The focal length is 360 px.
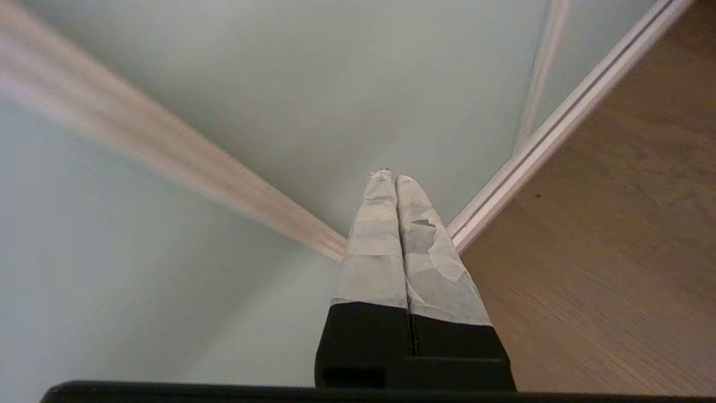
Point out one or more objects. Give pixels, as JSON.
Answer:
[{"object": "sliding wardrobe door", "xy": [313, 101]}]

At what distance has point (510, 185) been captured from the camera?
0.779m
